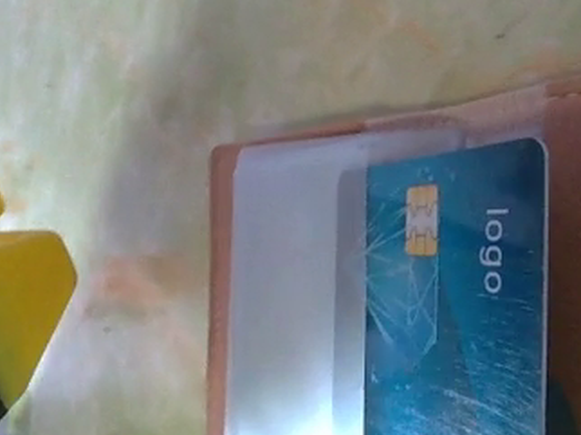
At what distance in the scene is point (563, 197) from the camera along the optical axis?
0.349 feet

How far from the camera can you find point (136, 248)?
9.69 inches

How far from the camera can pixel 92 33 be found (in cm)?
30.1

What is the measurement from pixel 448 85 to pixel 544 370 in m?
0.062

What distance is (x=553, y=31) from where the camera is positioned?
0.368ft

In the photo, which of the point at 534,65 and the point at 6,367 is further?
the point at 6,367

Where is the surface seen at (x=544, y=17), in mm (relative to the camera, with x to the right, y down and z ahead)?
(41, -33, 114)

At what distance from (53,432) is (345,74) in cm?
23.0

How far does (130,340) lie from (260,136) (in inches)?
3.97

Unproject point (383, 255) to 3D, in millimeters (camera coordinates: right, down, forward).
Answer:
(15, 6, 113)

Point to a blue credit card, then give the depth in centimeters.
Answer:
(457, 387), 9.6 centimeters

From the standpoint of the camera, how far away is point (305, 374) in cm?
13.7

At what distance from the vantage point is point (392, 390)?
0.109 m

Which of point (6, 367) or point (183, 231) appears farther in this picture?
point (183, 231)

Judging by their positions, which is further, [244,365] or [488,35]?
[244,365]

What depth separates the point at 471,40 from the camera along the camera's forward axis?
0.126m

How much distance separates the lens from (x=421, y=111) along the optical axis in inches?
5.33

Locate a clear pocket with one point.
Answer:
[285,333]
